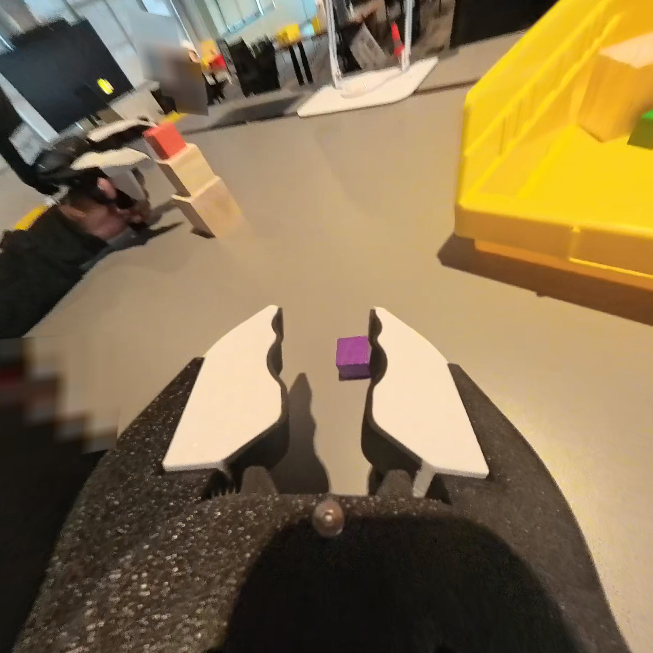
Query: Is the spot at pixel (231,384) set back farther from the camera than the spot at pixel (476,320)? Answer yes or no.
Result: No
Query: Quick one: depth of the plain wooden block seen at (615,88) (cm)? Number only.
Result: 21.5
Query: Which one's further back, the spot at pixel (67,28) or the spot at pixel (450,296)?
Result: spot at pixel (67,28)
Query: From where the camera stands, is the spot at pixel (135,406) or the spot at pixel (325,361) closer?
Result: spot at pixel (325,361)
Query: How far is the spot at pixel (476,320) located from the plain wooden block seen at (615,88) (cm)? Number only.
Result: 22.6
